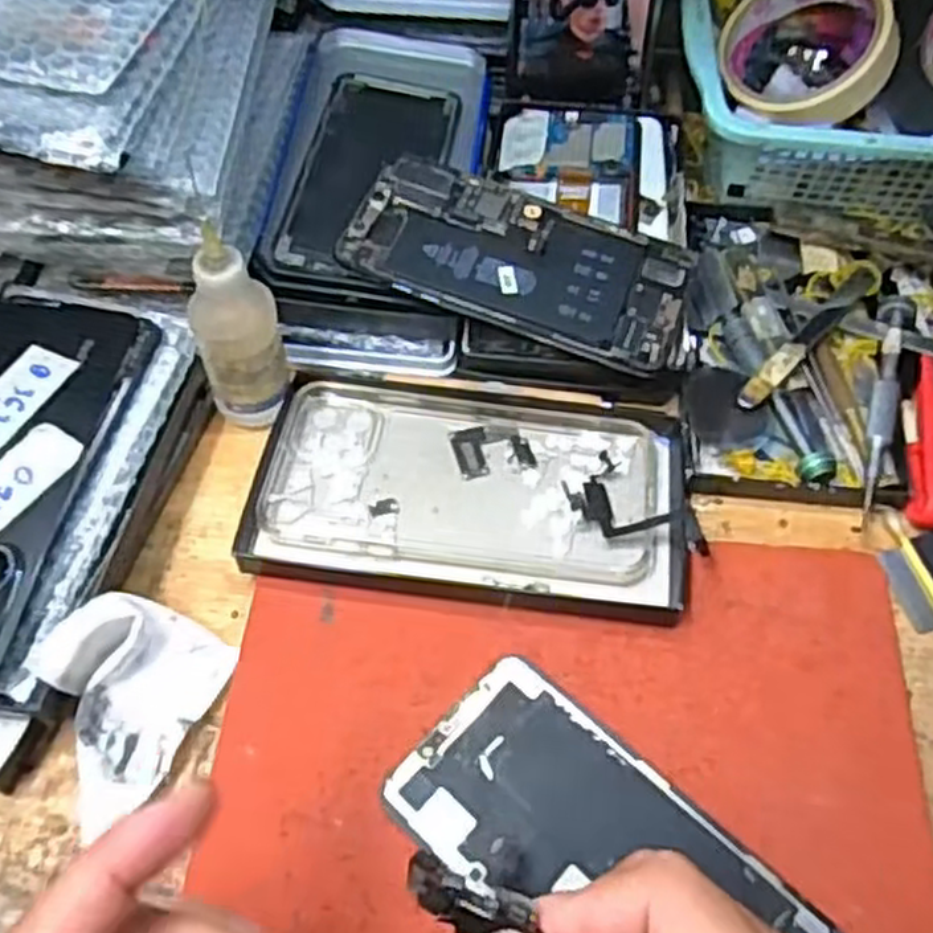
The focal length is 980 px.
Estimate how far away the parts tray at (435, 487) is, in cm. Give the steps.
Endpoints: (257, 469), (692, 525)
Physical span: about 18.9 cm
Apparent span = sqrt((692 - 257)^2 + (525 - 469)^2) = 439 px
Distance = focal length * physical span / apparent span = 980 * 18.9 / 439 = 42.2 cm
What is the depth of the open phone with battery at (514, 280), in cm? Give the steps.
Endpoints: (359, 203), (682, 321)
Physical span: about 15.9 cm
Apparent span = sqrt((682 - 359)^2 + (321 - 203)^2) = 344 px
Distance = focal length * physical span / apparent span = 980 * 15.9 / 344 = 45.3 cm
